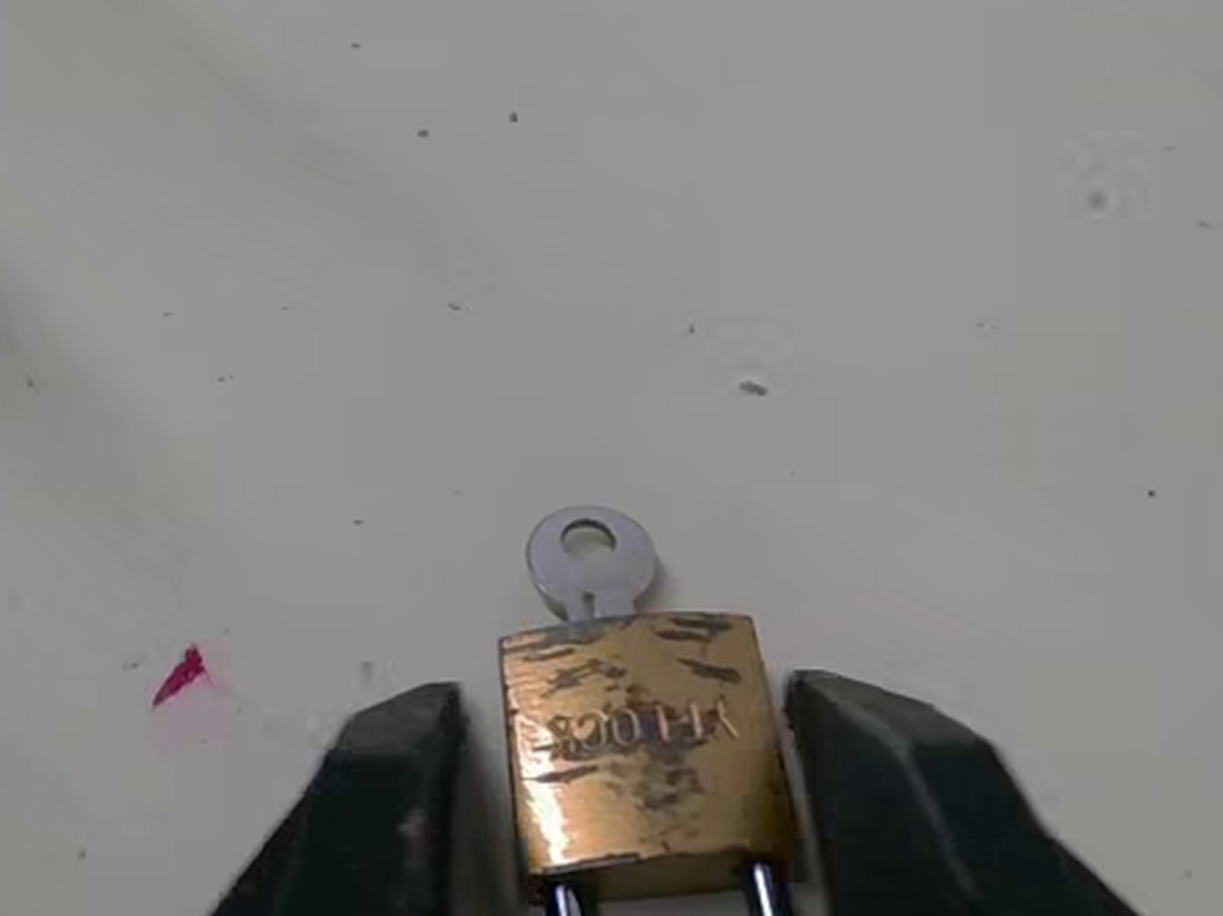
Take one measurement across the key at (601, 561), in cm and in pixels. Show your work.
Physical span ≈ 1.4 cm
Edges: (530, 570), (657, 554)
Apparent span = √((657 − 530)² + (570 − 554)²) = 128 px
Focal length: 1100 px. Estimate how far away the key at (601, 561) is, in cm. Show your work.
Distance = focal length × physical span ÷ apparent span = 1100 × 1.4 ÷ 128 = 12.0 cm
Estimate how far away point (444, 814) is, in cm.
8.9
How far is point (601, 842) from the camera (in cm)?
9.3
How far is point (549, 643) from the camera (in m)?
0.10
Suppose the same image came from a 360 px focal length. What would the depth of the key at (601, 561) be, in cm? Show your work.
Distance = focal length × physical span ÷ apparent span = 360 × 1.4 ÷ 128 = 3.9 cm
